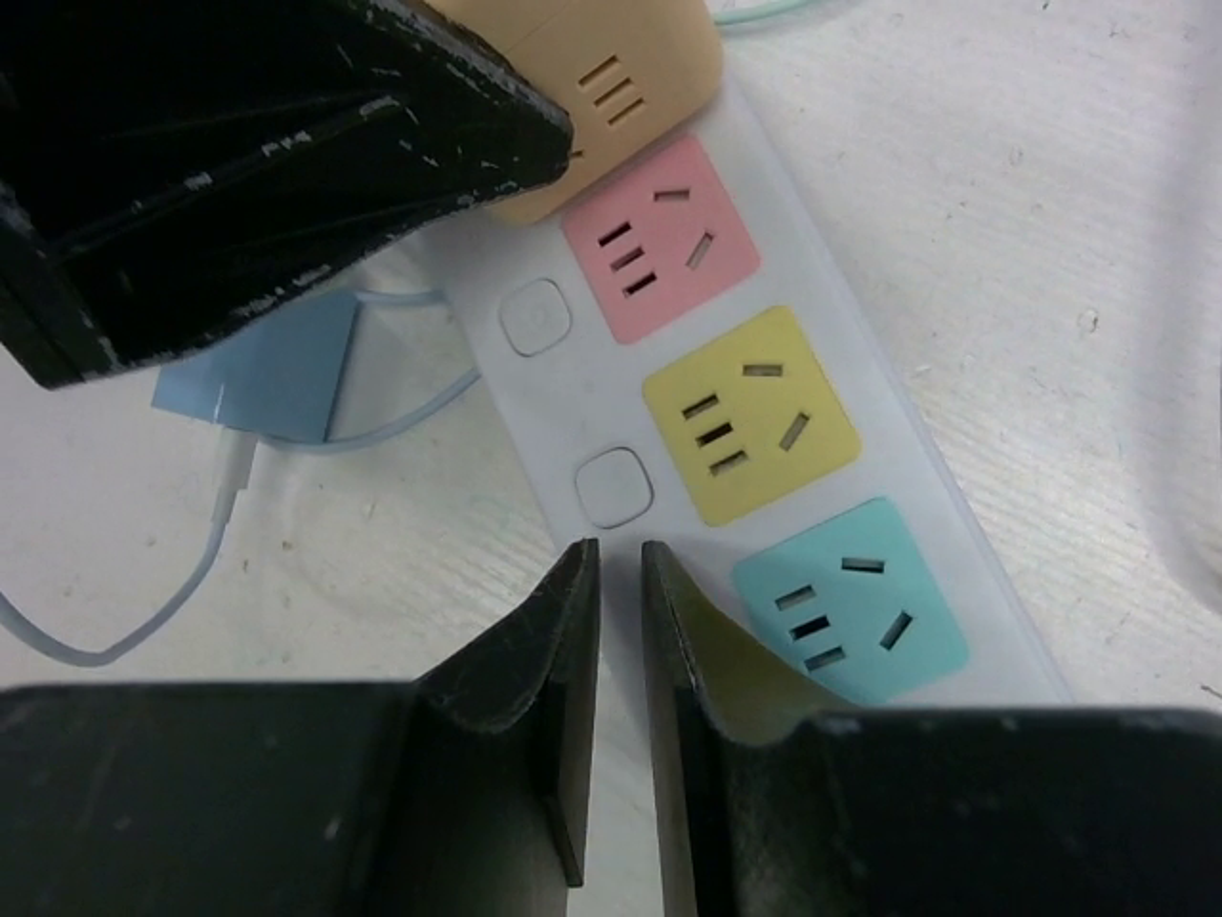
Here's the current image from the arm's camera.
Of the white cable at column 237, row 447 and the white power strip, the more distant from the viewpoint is the white cable.
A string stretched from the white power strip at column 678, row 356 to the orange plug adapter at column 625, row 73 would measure 51 millimeters.
